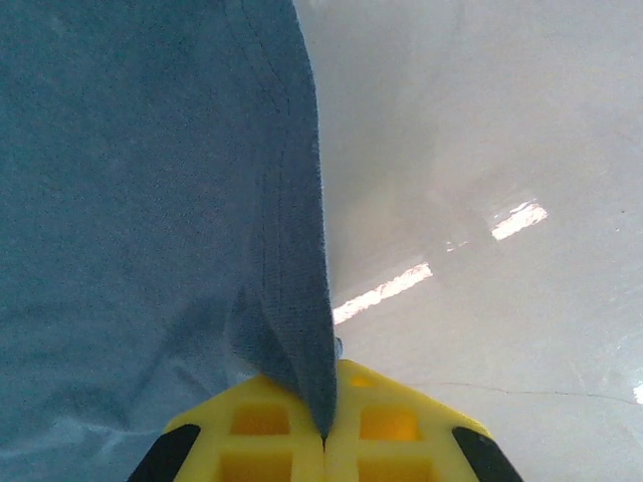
Question: From this vantage point, how far off is the point at (147, 439)?
Answer: about 178 millimeters

Question: The point at (406, 54) and the point at (351, 345): which of them is farther from the lens?
Answer: the point at (351, 345)

Question: How far does the camera sit from the point at (388, 172)?
Answer: about 118 millimeters

Question: Judge whether the point at (303, 336) lies more than 100 millimeters away from the camera. Reply YES or NO.
Answer: NO

Question: What distance separates the point at (224, 158) from the camera?
Answer: about 123 millimeters

Question: I'd like the distance from the camera to the point at (538, 202).
Answer: about 119 millimeters

